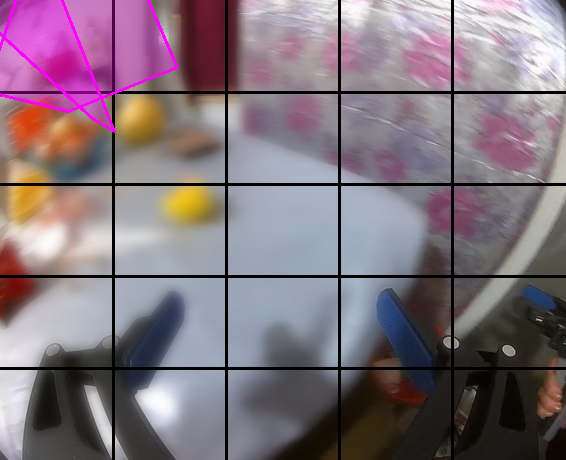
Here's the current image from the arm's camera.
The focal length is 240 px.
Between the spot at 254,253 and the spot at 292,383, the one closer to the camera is the spot at 292,383.
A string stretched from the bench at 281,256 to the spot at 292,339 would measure 8 cm.
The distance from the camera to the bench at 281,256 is 22 cm.
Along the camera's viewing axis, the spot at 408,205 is 26 cm out.
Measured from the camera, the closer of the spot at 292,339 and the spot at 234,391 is the spot at 234,391.
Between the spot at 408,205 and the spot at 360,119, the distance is 26 cm.
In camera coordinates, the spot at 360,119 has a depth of 44 cm.
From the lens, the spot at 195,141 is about 43 cm away.
